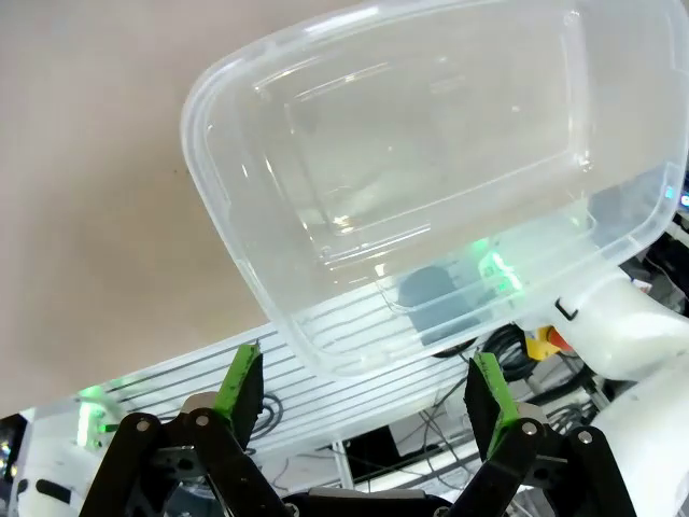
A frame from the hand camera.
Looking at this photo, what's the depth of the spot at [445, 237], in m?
The spot at [445, 237] sits about 0.332 metres away.

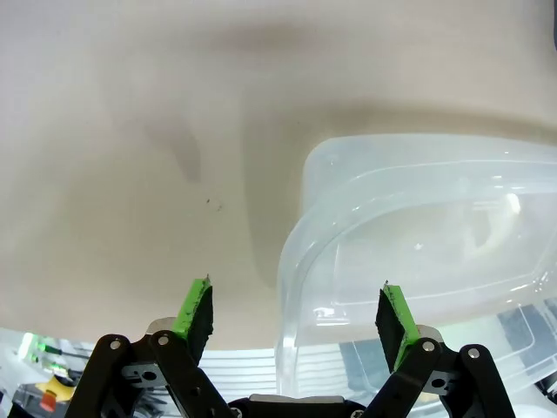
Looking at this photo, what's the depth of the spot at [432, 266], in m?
The spot at [432, 266] sits about 0.232 metres away.

